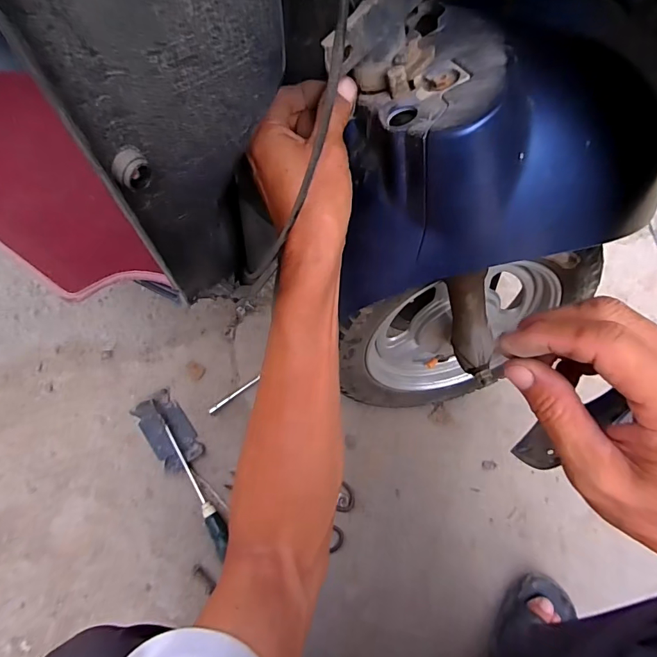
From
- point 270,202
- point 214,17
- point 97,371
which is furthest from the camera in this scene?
point 97,371

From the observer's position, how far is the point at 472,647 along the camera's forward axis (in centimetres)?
60.6

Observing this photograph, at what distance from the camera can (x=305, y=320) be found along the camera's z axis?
299 millimetres

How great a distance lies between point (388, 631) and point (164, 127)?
708 mm

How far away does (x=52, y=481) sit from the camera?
663 millimetres

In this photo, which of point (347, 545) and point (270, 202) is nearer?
point (270, 202)

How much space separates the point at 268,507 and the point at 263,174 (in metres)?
0.249

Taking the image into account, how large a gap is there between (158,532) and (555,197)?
691 mm

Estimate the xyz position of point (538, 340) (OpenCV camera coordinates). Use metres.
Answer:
(0.102, 0.006, 0.203)

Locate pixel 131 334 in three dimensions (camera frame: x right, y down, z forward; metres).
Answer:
(-0.368, 0.011, 0.769)

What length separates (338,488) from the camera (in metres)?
0.349

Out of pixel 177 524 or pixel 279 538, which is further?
pixel 177 524

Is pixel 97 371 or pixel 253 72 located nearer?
pixel 253 72

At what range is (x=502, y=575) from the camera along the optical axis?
25.20 inches

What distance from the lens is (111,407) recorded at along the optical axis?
0.709 meters

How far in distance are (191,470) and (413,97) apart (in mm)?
620

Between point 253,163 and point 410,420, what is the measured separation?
554 millimetres

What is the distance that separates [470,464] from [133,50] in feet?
2.343

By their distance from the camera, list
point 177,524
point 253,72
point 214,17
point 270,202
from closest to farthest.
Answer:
point 214,17, point 253,72, point 270,202, point 177,524

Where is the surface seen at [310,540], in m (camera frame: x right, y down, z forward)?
(-0.014, 0.170, 0.334)

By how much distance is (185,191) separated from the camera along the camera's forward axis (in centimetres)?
24.7

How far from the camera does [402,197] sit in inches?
12.10

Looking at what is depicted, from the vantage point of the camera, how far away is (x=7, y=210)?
51.3cm
